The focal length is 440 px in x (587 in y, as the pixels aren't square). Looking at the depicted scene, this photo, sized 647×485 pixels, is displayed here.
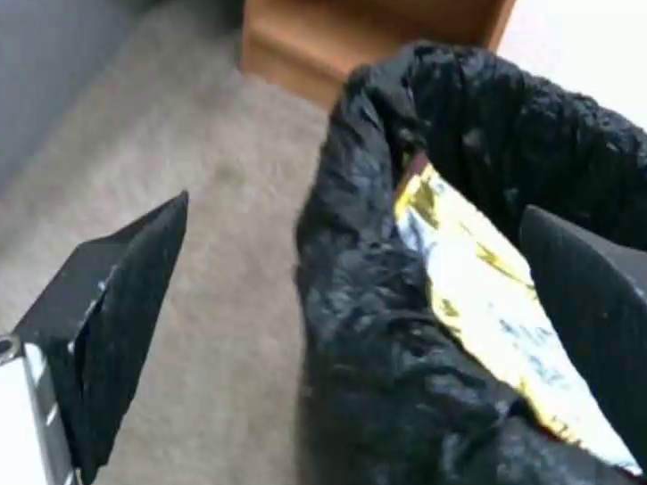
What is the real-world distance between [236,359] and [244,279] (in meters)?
0.09

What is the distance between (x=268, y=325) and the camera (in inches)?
19.21

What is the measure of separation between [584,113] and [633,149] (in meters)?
0.04

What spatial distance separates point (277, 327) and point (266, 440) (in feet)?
0.33

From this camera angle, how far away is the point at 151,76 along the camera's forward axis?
701 mm

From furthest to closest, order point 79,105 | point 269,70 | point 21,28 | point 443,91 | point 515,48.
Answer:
point 515,48
point 269,70
point 79,105
point 21,28
point 443,91

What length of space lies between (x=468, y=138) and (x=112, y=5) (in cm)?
59.2

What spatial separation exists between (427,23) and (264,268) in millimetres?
634

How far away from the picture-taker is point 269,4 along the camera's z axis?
785 mm

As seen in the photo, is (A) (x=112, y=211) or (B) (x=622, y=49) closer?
(A) (x=112, y=211)

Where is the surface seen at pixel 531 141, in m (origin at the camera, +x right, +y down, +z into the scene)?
(0.150, -0.055, 0.313)

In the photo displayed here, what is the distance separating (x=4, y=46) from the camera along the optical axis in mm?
439

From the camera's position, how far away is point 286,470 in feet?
1.32

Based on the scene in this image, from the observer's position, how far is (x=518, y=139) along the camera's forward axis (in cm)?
31.5

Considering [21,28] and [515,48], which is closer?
[21,28]

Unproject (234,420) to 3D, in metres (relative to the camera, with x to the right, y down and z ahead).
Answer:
(-0.085, 0.126, 0.418)

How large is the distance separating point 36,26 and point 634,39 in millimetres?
994

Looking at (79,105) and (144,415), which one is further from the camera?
(79,105)

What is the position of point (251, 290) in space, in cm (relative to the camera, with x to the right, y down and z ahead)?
(-8.4, 4.1, 50.9)

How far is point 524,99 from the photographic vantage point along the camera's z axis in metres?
0.31

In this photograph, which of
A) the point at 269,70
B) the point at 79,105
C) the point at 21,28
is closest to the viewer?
the point at 21,28

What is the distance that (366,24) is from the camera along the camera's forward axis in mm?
866

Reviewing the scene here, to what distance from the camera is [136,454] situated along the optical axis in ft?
1.25
